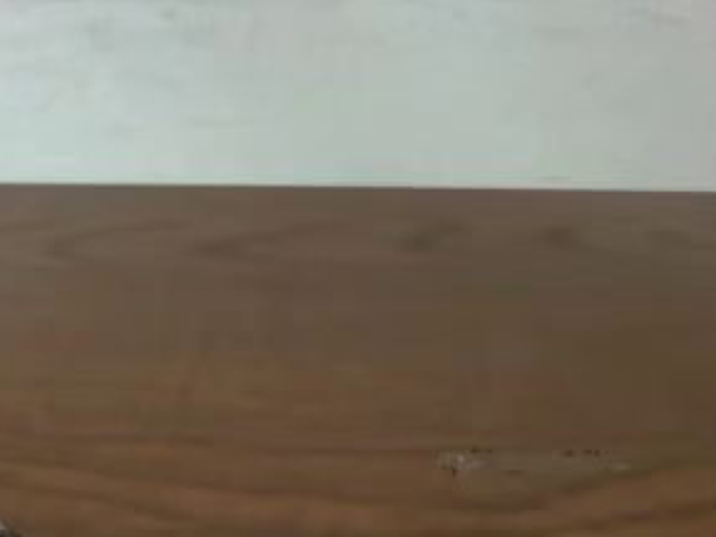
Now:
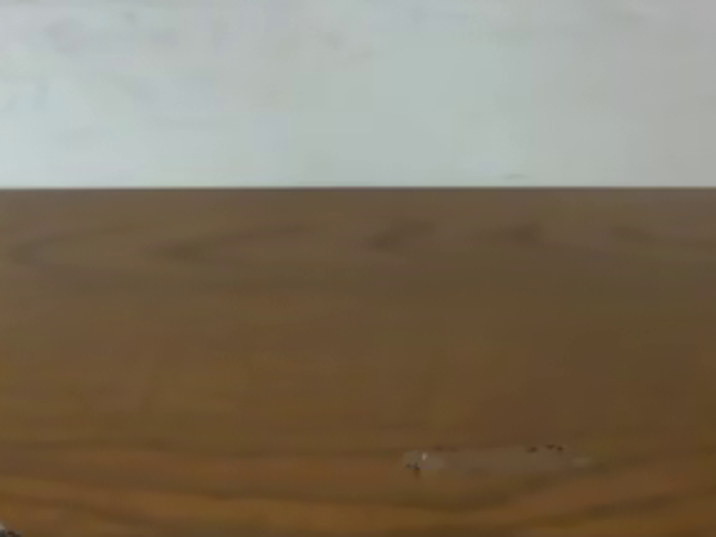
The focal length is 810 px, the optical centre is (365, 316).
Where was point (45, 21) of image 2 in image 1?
[86, 18]
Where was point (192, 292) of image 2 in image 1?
[227, 289]
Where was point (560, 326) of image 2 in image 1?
[595, 330]
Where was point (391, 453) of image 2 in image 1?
[426, 454]
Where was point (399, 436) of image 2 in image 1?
[434, 436]
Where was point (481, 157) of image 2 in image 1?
[515, 159]
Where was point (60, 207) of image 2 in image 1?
[96, 202]
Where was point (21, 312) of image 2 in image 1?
[58, 305]
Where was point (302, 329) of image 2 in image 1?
[336, 328]
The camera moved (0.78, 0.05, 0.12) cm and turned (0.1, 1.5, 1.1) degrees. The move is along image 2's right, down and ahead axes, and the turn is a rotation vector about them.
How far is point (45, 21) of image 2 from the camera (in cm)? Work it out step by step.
Match in image 1: (86, 18)
Lens distortion: small
With the camera's turn undone = (86, 18) rotated by (-0.1, -1.5, -1.1) degrees = (57, 22)
Disparity in x = 57 − 45 = 12 px
Pixels from centre = 57 − 365 = -308 px
Depth = (focal length × move right − pixels from centre × move ahead) / disparity = (810 × 0.78 − (-308) × 0.12) / 12 = (631.8 − (-36.96)) / 12 = 668.76 / 12 = 55.7 cm
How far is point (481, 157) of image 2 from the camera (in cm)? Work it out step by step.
Match in image 1: (515, 159)
Lens distortion: small
With the camera's turn undone = (515, 159) rotated by (-0.1, -1.5, -1.1) degrees = (490, 159)
Disparity in x = 490 − 481 = 9 px, too small to triangulate
Estimated depth ≈ 60.0 cm
